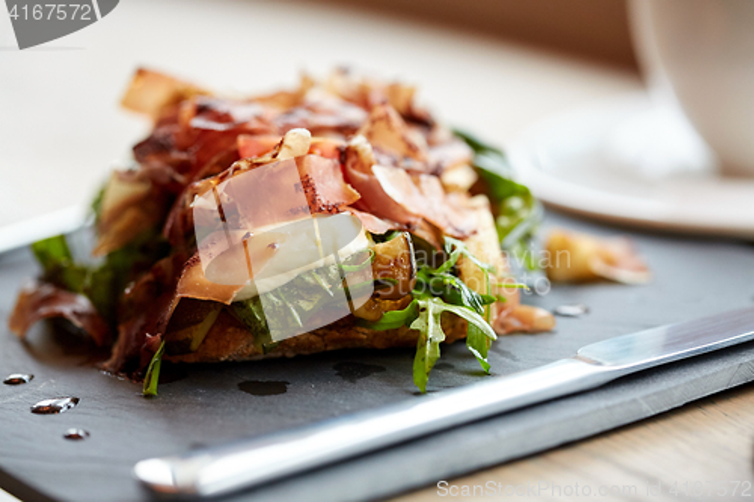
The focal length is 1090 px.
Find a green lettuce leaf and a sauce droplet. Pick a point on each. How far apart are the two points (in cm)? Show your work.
Green lettuce leaf: pixel (438, 336), depth ≈ 25.3 cm
Sauce droplet: pixel (355, 370), depth ≈ 25.7 cm
Offset in the image plane ≈ 2.1 cm
Depth offset = 25.7 - 25.3 = 0.4 cm
Distance = √(offset in the image plane² + depth offset²) = √(2.1² + 0.4²) = 2.1 cm
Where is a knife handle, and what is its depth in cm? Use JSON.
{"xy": [361, 430], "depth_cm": 21.7}
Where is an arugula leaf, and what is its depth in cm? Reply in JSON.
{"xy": [507, 199], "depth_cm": 33.8}
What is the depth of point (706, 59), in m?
0.400
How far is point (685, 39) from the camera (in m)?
0.404
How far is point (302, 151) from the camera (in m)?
0.263
